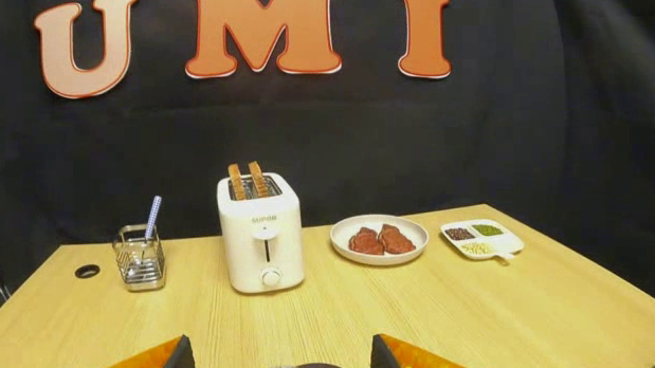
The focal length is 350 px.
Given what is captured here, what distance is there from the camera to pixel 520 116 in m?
0.887

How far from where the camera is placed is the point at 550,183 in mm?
975

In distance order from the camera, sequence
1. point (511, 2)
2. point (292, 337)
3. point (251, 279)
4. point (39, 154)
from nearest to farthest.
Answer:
1. point (292, 337)
2. point (251, 279)
3. point (39, 154)
4. point (511, 2)

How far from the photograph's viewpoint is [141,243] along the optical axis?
0.455 metres

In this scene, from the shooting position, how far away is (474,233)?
2.095 ft

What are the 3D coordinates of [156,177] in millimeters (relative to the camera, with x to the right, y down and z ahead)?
(-362, -20, 674)

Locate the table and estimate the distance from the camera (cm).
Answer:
[551, 313], 38.1 cm

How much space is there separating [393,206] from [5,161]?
3.181 feet

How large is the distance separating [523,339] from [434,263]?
23.5 cm

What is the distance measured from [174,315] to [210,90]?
500 mm

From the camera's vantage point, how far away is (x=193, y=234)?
0.723m

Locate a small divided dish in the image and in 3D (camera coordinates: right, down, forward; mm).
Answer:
(481, 238), at (300, 115, 615)

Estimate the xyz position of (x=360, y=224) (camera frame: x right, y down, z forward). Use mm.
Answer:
(67, 93, 689)

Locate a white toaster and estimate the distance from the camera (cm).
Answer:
(262,238), 43.5 cm

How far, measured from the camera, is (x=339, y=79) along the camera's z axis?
0.725m

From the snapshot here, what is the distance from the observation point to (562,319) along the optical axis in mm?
361

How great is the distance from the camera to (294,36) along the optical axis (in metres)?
0.675

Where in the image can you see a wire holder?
(140, 257)

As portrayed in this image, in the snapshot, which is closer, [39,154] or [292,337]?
[292,337]

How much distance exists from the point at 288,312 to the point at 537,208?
0.929m

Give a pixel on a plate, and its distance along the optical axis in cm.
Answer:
[380, 240], 61.2 cm

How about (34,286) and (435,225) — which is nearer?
(34,286)
